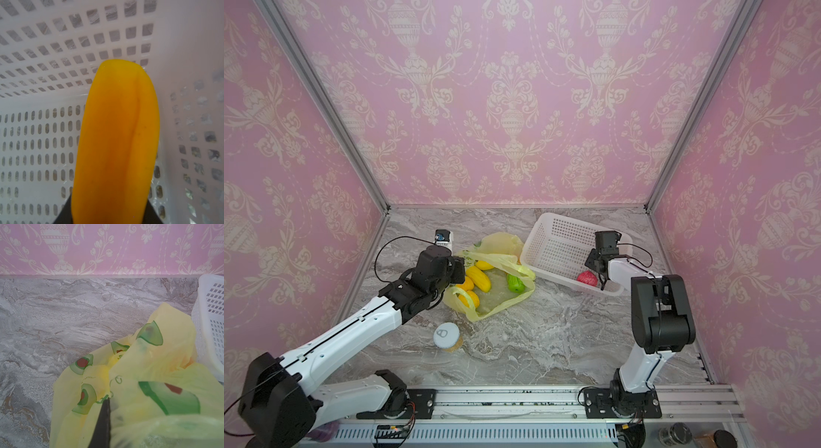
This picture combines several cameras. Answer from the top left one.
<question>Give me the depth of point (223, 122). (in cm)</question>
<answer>~7.0 centimetres.</answer>
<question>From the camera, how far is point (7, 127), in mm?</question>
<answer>~150 millimetres.</answer>
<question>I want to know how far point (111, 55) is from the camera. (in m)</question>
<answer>~0.090 metres.</answer>
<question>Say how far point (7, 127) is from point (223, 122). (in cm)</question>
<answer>~20.6 centimetres.</answer>
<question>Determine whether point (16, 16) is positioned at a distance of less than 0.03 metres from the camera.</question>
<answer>No.</answer>
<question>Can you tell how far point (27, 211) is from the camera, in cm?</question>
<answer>~13.8 centimetres.</answer>
